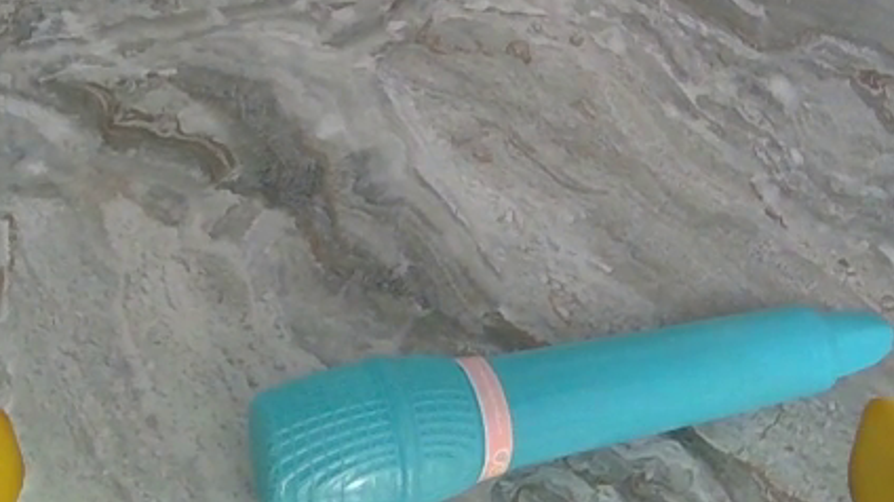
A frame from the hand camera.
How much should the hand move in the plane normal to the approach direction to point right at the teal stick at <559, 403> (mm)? 39 millimetres to the right, 106 millimetres down
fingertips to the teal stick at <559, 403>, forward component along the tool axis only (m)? approximately 0.121 metres
